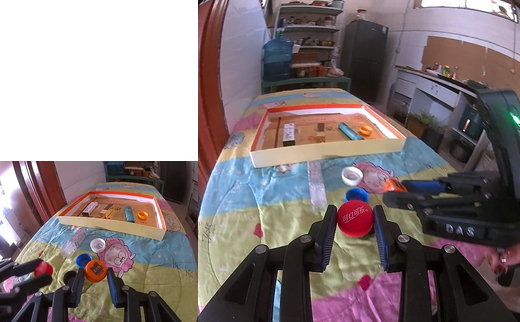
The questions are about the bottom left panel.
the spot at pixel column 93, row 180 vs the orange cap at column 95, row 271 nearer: The orange cap at column 95, row 271.
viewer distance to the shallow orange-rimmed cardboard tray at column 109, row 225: 22 centimeters.
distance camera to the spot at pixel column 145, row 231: 18 centimeters.
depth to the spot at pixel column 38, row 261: 11 centimeters.
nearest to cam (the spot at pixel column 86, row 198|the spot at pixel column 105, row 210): The spot at pixel column 105, row 210.
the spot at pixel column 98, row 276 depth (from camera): 11 centimeters.
